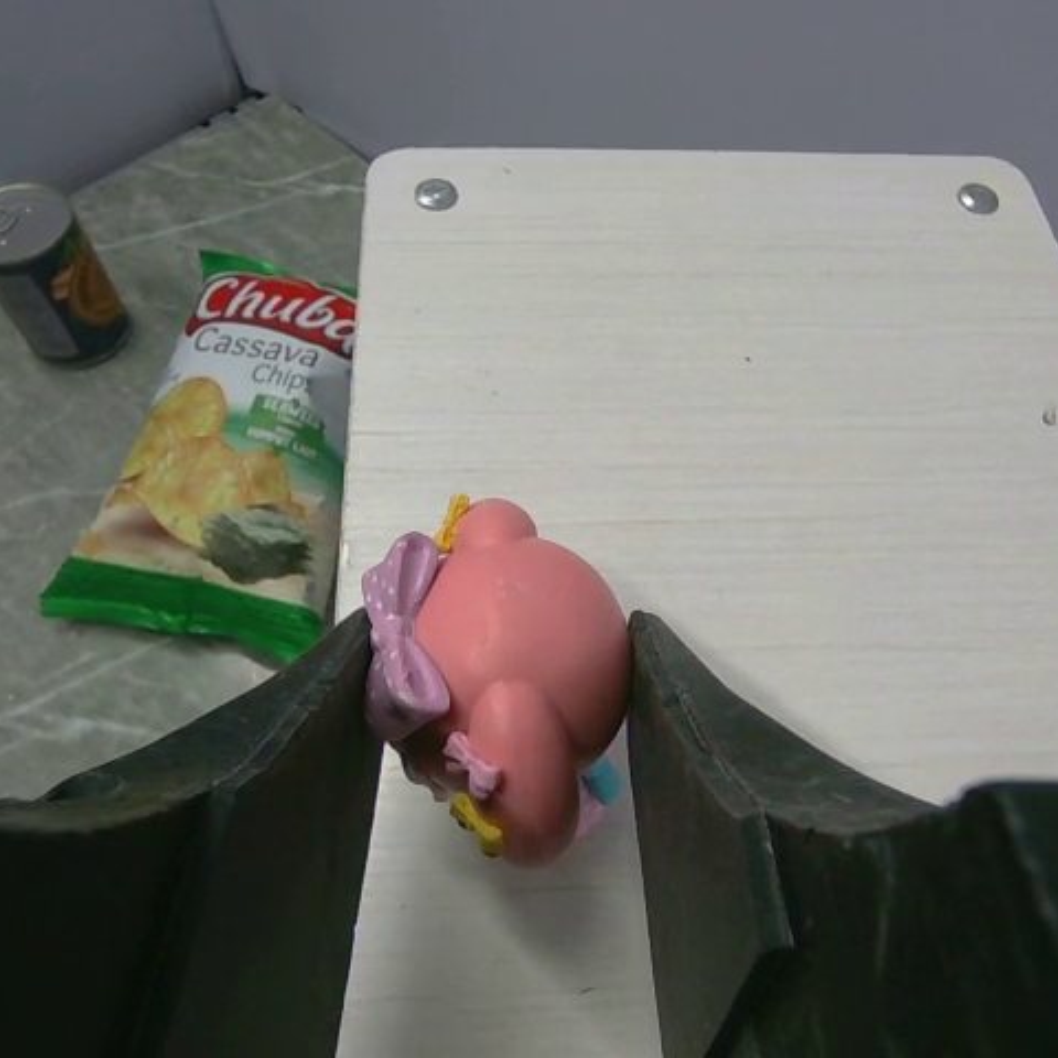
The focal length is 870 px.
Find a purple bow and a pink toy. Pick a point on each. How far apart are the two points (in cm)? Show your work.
Purple bow: at (411, 695), depth: about 12.2 cm
Pink toy: at (499, 677), depth: about 12.3 cm
Difference in the image plane: about 1.3 cm
Depth difference = 12.3 - 12.2 = 0.1 cm
Straight-line distance = sqrt(difference in the image plane^2 + depth difference^2) = sqrt(1.3^2 + 0.1^2) = 1.3 cm
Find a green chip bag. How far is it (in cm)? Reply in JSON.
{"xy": [214, 530], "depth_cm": 49.7}
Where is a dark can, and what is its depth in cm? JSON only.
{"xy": [23, 241], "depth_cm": 54.9}
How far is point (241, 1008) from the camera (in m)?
0.08
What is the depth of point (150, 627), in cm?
52.5
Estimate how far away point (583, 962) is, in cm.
15.6
